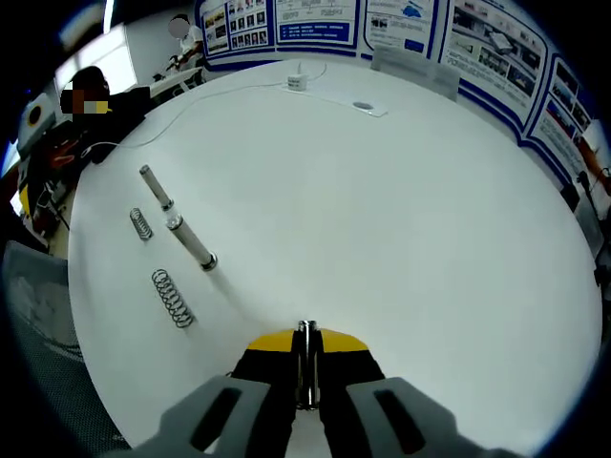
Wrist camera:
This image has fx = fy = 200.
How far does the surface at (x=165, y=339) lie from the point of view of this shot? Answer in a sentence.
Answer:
The photo places the surface at (x=165, y=339) at a depth of 11 cm.
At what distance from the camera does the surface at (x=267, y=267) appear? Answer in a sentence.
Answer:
The surface at (x=267, y=267) appears at a camera distance of 15 cm.
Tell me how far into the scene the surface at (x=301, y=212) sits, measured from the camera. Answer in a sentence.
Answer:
By my estimate, the surface at (x=301, y=212) is 18 cm from the camera.
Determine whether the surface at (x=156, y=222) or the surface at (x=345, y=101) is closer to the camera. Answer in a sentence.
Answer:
Comparing how far the surface at (x=156, y=222) and the surface at (x=345, y=101) are from the camera, the nearer is the surface at (x=156, y=222).
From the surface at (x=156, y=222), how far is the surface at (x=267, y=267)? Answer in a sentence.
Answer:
The surface at (x=156, y=222) and the surface at (x=267, y=267) sit about 14 cm from each other.
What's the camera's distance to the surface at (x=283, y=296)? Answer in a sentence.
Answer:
The scene depth at the surface at (x=283, y=296) is 14 cm.
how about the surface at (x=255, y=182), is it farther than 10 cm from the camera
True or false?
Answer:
True
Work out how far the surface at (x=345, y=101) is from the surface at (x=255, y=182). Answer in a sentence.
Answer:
Taking depth into account, the surface at (x=345, y=101) and the surface at (x=255, y=182) are 29 cm apart.
